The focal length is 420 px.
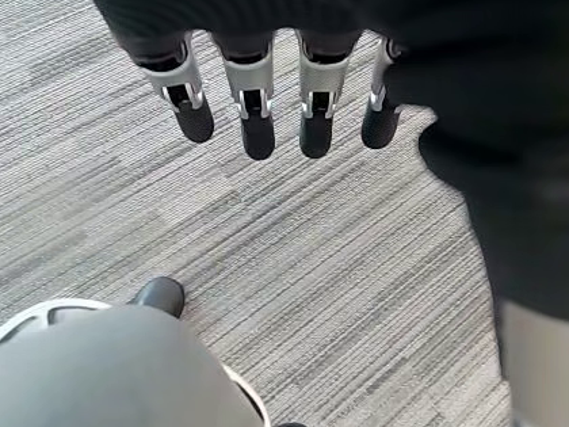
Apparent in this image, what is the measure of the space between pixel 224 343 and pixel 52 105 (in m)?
0.396

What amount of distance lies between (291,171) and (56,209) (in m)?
0.317

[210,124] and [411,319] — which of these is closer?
[210,124]

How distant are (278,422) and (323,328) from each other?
0.130 meters

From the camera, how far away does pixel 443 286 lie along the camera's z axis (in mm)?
627

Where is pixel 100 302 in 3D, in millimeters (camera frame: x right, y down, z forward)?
(-237, 115, 556)

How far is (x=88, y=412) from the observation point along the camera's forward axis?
186mm

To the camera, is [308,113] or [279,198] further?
[279,198]

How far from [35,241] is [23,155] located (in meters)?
0.116

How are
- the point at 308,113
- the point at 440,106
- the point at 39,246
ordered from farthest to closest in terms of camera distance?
the point at 39,246 → the point at 308,113 → the point at 440,106

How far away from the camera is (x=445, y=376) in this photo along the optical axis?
0.610 metres

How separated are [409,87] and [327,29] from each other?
3.2 cm

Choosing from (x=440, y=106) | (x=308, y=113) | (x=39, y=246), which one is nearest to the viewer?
(x=440, y=106)

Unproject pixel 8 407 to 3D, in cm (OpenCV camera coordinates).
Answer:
(-11.5, 8.1, 18.1)

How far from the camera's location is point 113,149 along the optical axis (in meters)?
0.583

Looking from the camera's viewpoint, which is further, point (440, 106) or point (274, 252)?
point (274, 252)

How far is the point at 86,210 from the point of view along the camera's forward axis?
0.568m

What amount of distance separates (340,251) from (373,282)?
0.064m

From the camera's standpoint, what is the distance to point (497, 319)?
0.241ft

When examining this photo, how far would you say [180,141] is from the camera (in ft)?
1.957

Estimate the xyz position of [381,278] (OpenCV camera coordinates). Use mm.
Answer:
(139, 93, 607)

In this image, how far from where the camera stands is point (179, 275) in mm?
567

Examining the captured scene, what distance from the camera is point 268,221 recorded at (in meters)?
0.589
